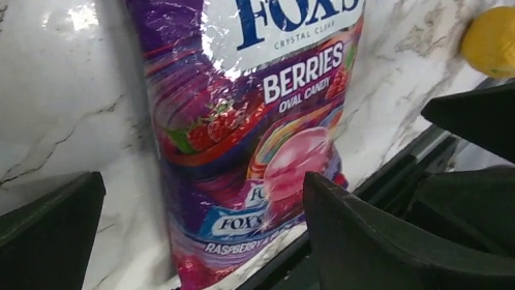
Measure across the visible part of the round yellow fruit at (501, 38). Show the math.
Real size ≈ 6.0 cm
Endpoints: (501, 7), (501, 78)
Size in the image = 78 - 7 = 71 px
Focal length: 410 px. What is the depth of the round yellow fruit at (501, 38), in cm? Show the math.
Distance from the camera = focal length × real size / size in the image = 410 × 6.0 / 71 = 34.6 cm
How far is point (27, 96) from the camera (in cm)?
12.3
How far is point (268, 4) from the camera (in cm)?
14.4
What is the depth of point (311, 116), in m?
0.19
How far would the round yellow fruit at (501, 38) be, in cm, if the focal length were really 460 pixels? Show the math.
Distance from the camera = focal length × real size / size in the image = 460 × 6.0 / 71 = 38.9 cm
